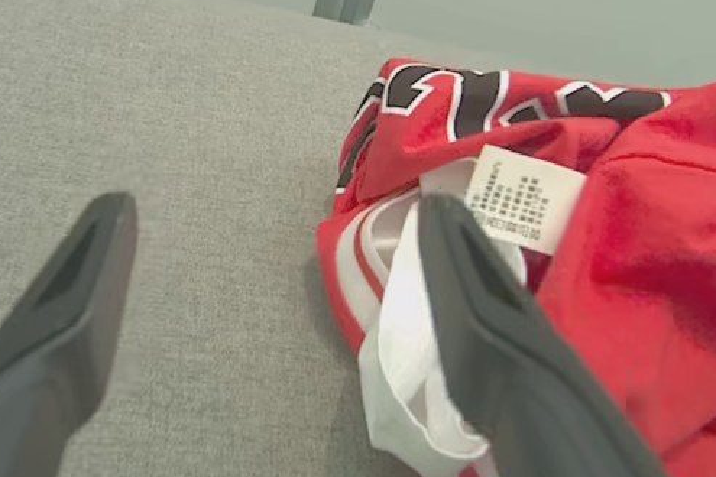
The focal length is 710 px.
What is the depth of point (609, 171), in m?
0.193
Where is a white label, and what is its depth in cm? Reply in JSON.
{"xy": [522, 188], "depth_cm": 19.9}
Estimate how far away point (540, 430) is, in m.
0.072
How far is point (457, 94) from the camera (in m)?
0.239
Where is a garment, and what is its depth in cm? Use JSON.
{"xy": [690, 318], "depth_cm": 18.7}
